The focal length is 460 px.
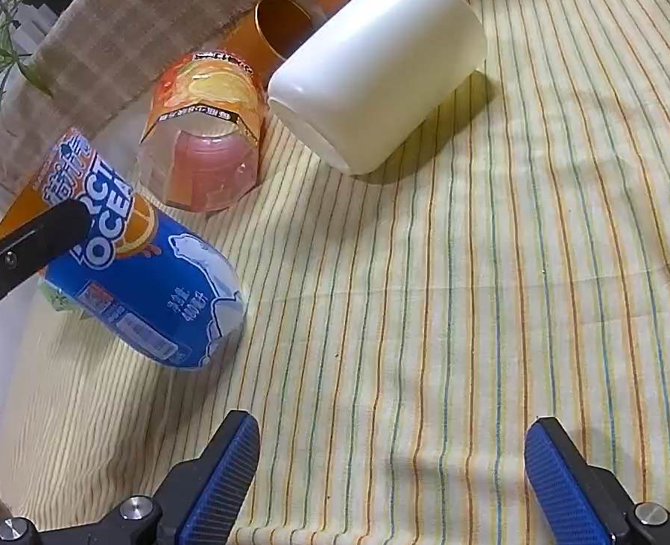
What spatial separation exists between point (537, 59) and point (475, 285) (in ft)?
0.461

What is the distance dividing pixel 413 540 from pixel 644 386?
8.9cm

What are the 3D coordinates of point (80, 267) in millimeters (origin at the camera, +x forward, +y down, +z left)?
(174, -3, 108)

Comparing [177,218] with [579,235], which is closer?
[579,235]

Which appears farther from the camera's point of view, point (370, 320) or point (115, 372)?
point (115, 372)

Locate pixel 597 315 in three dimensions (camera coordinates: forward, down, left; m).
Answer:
(0.134, 0.014, -0.086)

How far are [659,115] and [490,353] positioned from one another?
0.415 ft

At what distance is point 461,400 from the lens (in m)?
0.149

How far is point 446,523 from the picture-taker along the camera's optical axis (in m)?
0.128

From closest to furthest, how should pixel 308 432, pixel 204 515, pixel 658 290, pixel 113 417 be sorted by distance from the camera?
pixel 204 515 → pixel 658 290 → pixel 308 432 → pixel 113 417

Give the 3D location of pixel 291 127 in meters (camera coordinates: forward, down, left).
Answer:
(0.235, -0.077, 0.024)

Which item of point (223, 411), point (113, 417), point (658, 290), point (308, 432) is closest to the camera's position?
point (658, 290)

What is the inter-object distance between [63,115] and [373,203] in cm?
44.9

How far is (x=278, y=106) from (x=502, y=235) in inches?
4.80

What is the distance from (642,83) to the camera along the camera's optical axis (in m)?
0.164

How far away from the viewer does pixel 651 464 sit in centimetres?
10.1

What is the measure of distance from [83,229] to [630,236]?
0.678 ft

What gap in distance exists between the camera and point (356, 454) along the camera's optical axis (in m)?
0.161

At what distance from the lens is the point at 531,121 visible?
19.4cm

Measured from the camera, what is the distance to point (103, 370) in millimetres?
311

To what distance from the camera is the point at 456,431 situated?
0.144 m

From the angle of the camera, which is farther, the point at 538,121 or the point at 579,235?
the point at 538,121

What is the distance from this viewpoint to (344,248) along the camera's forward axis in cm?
22.1
